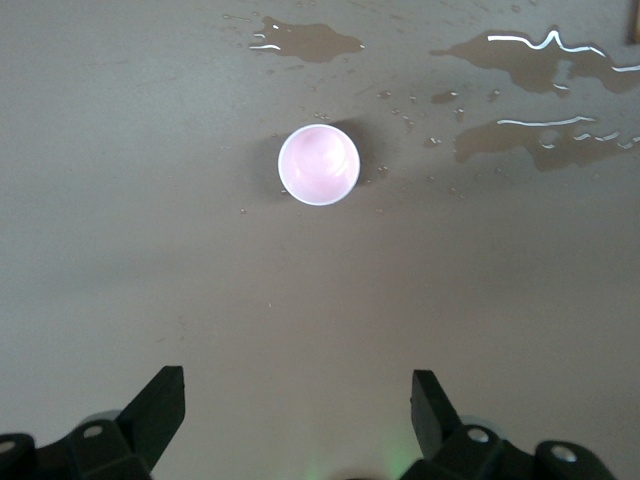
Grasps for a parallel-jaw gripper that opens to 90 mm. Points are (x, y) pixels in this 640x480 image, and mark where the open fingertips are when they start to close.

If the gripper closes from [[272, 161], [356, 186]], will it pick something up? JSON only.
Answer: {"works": true}

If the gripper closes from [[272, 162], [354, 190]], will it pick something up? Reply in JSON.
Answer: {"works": true}

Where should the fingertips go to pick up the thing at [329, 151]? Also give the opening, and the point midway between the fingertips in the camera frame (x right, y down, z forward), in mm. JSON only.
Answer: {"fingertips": [[277, 160], [361, 168]], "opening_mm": 90, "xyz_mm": [-4, -85, 414]}

